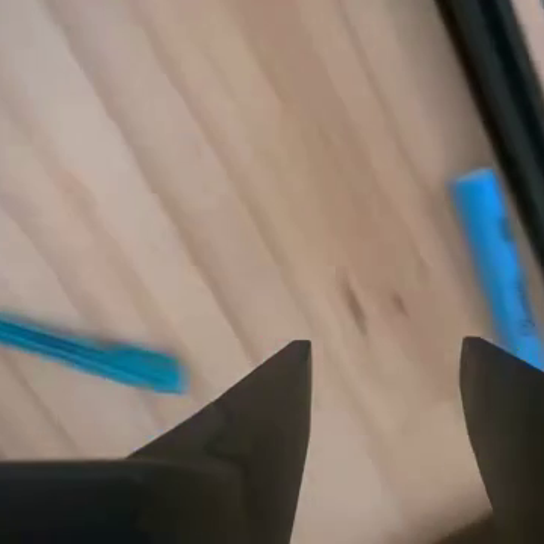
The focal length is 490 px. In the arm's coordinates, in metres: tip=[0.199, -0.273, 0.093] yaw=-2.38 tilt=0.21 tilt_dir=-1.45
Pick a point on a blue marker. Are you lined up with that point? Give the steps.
Blue marker: at (496, 272)
Spot straight below the gripper: (337, 270)
Gap right in the picture ≈ 0.069 m
Gap up in the picture ≈ 0.000 m
Picture right, in the arm's axes = (cos(yaw), sin(yaw)) = (cos(-2.38), sin(-2.38)) = (-0.724, -0.690)
Picture up, in the arm's axes = (-sin(yaw), cos(yaw)) = (0.690, -0.724)
Move = gap right * picture right + gap up * picture up = 0.069 * (-0.724, -0.690) + 0.000 * (0.690, -0.724) = (-0.050, -0.048) m
New position = tip + move = (0.199, -0.273) + (-0.050, -0.048) = (0.149, -0.321) m
Distance to move = sqrt((-0.050)^2 + (-0.048)^2) = 0.069 m
Lined up (within 0.02 m)? 0.069 >= 0.02, so no
